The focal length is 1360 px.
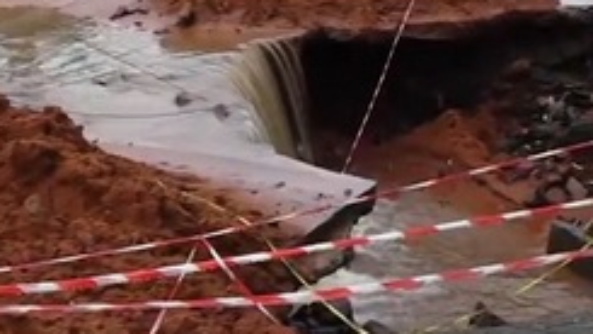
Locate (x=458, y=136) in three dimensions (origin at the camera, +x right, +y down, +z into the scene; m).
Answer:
(1.29, -0.24, 10.80)

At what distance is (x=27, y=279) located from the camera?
4.44m

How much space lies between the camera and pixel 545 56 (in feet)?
36.4

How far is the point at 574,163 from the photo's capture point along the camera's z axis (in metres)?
10.1

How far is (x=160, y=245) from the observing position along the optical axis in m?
4.70

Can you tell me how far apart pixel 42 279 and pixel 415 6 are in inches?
253

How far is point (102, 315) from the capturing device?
4.22 m

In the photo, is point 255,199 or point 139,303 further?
point 255,199

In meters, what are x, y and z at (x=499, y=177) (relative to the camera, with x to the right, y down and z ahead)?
(1.56, 0.08, 10.37)

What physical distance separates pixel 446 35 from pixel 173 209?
547 centimetres

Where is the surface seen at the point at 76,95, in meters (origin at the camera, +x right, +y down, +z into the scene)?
(-1.32, -0.43, 8.27)

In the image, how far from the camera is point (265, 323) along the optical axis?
14.7 ft

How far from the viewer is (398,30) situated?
1017 centimetres

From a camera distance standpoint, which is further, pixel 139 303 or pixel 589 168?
pixel 589 168

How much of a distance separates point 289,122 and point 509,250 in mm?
1746

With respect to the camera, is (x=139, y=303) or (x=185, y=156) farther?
(x=185, y=156)

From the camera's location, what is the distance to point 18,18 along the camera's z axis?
10.8 metres

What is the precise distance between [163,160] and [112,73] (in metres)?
2.13

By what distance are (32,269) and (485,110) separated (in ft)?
23.1

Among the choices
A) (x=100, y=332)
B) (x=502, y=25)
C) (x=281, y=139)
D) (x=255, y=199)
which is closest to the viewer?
(x=100, y=332)

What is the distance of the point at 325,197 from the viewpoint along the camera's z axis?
6.21 m

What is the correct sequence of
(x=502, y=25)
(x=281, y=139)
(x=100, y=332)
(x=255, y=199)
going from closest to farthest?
1. (x=100, y=332)
2. (x=255, y=199)
3. (x=281, y=139)
4. (x=502, y=25)

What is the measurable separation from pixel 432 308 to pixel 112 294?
3.61 m
